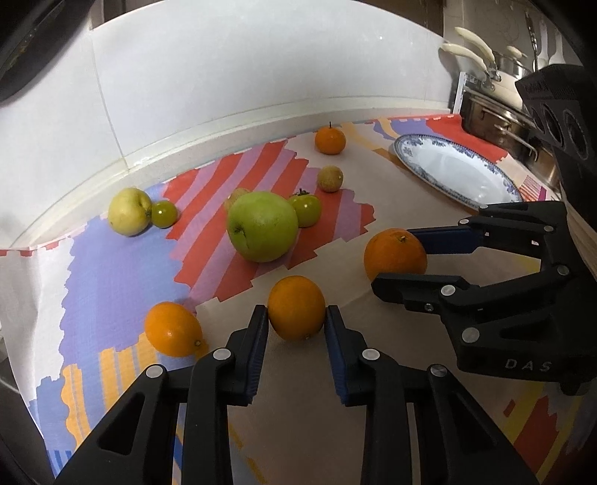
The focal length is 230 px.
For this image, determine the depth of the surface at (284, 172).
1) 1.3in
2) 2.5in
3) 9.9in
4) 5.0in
3

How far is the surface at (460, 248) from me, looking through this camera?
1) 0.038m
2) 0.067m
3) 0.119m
3

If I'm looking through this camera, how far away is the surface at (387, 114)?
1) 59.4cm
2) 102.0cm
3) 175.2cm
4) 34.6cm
4

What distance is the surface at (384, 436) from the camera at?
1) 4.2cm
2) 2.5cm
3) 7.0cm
1

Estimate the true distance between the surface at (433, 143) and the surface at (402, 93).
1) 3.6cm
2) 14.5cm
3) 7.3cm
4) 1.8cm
2

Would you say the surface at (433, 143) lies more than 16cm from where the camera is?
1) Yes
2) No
1

